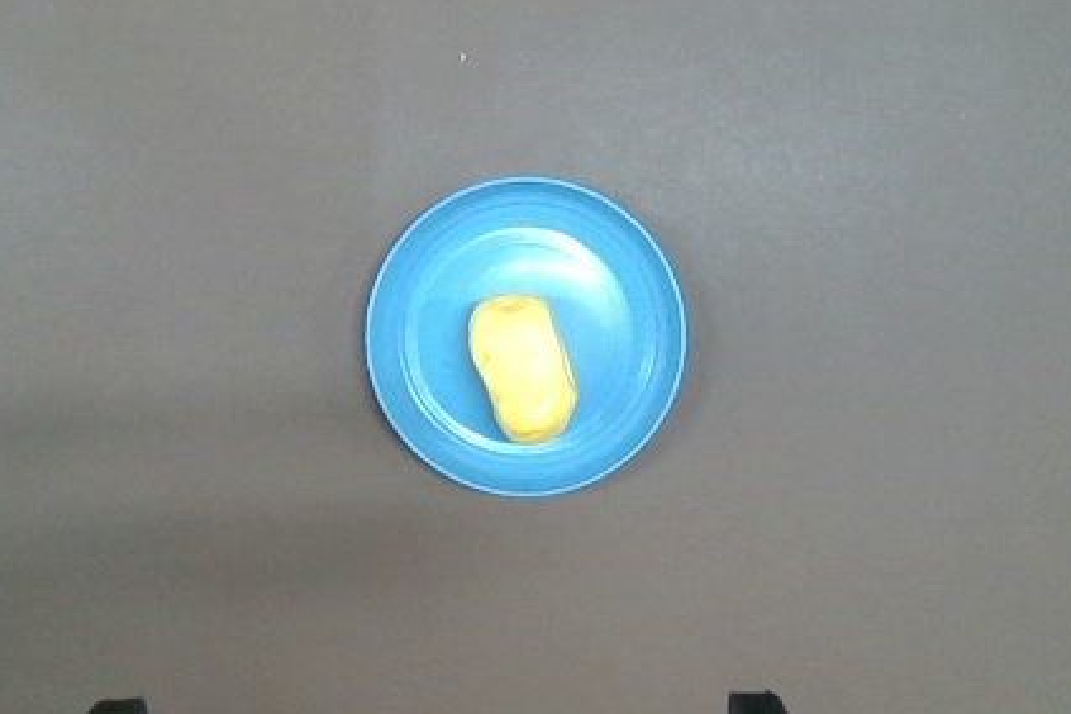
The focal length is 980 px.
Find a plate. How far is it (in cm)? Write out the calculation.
Location: (553, 239)
Edge pixels: (365, 336), (684, 336)
Apparent span = 684 - 365 = 319 px
True span: about 19.8 cm
Depth = focal length * true span / apparent span = 980 * 19.8 / 319 = 60.8 cm
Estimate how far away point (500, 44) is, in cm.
60.8
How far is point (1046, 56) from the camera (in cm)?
60.1
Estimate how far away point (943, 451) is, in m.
0.625
